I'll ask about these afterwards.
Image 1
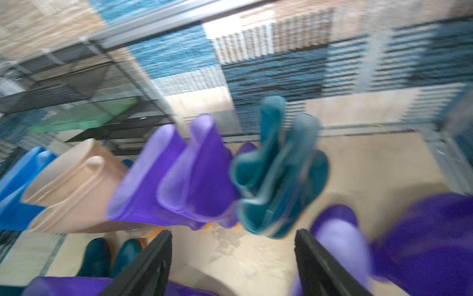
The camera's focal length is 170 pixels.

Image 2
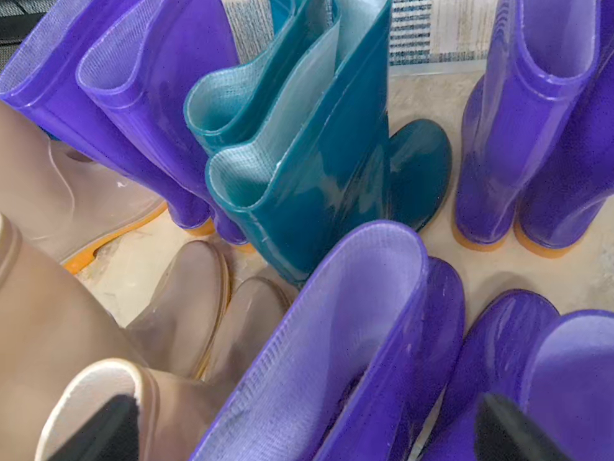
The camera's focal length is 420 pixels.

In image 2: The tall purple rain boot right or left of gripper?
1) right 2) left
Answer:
1) right
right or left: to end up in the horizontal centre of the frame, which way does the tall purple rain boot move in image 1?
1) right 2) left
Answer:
1) right
